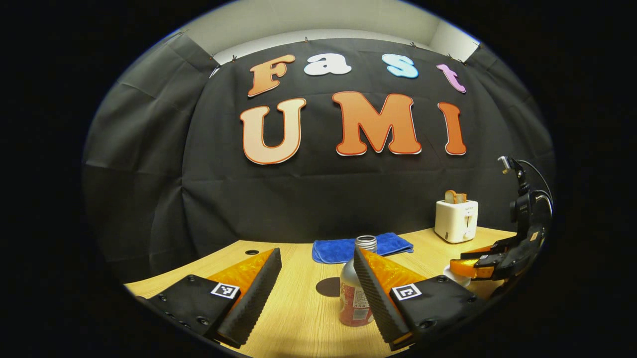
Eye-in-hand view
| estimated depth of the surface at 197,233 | 62 centimetres |
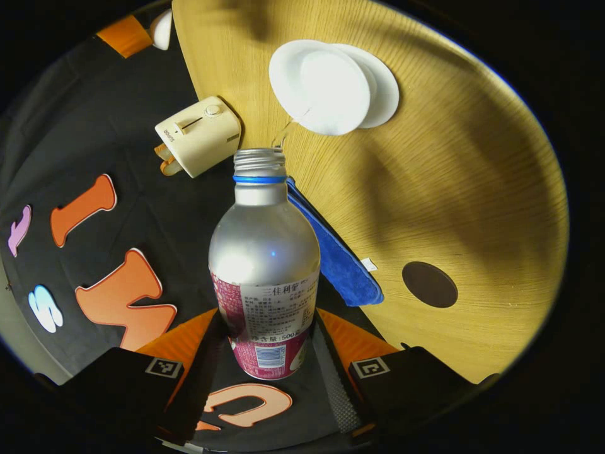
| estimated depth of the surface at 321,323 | 12 centimetres |
